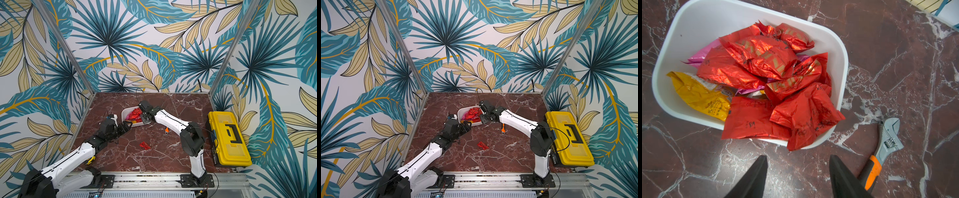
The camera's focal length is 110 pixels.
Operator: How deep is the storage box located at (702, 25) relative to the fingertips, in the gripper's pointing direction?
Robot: 137 mm
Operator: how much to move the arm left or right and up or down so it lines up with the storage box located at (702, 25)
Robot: Left by 151 mm, up by 104 mm
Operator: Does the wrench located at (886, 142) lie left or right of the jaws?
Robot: Right
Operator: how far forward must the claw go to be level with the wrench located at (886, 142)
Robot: 91 mm
